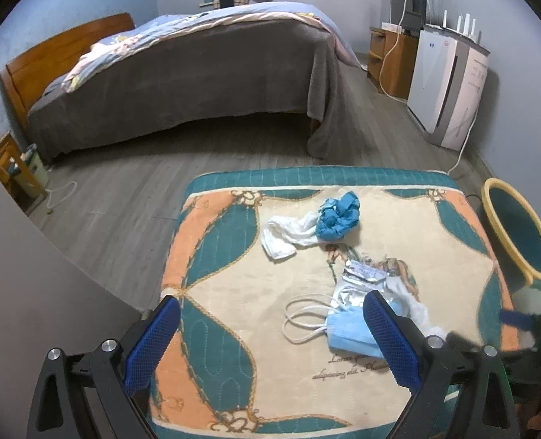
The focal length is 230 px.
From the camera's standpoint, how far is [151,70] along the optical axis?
65.2cm

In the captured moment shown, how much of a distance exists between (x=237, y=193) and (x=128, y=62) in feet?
2.756

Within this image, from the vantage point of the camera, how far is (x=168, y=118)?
0.802 meters

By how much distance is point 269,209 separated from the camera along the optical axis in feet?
1.071

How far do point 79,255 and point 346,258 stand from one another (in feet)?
2.632

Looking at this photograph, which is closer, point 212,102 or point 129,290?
point 129,290

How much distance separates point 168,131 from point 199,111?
33.0 centimetres

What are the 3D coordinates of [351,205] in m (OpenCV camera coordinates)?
(0.105, -0.020, 0.286)

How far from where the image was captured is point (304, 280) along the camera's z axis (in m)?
0.260

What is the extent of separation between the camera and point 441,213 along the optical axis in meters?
0.302

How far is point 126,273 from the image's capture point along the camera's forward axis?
0.527 m

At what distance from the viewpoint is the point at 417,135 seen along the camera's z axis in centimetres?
92.4

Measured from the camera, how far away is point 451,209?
0.304 metres

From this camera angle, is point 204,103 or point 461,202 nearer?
point 461,202

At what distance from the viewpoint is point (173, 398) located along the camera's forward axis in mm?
169

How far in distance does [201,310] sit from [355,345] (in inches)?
6.68

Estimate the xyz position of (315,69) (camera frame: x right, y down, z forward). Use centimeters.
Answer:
(13.1, -45.0, 56.8)

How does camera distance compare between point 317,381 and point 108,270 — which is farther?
point 108,270

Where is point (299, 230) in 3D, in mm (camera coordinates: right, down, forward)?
(38, 14, 297)

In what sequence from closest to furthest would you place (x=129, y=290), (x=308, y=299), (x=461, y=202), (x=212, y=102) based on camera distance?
(x=308, y=299) → (x=461, y=202) → (x=129, y=290) → (x=212, y=102)

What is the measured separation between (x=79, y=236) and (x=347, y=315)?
88.1 cm

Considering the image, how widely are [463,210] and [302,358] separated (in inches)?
14.43

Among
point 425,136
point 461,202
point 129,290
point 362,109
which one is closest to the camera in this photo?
point 461,202
